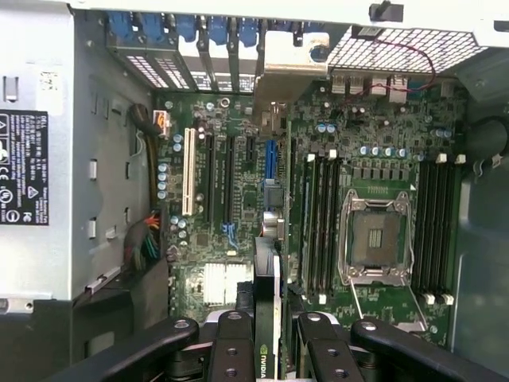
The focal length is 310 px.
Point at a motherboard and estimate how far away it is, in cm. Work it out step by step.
Position in the image: (368, 150)
Edge pixels: (158, 195), (454, 215)
Size in the image = √((454 − 158)² + (215 − 195)²) = 297 px
Physical size ≈ 31.1 cm
Depth = focal length × physical size / size in the image = 310 × 31.1 / 297 = 32.5 cm
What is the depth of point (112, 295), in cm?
20.2
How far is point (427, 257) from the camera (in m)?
0.333
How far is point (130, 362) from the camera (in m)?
0.079
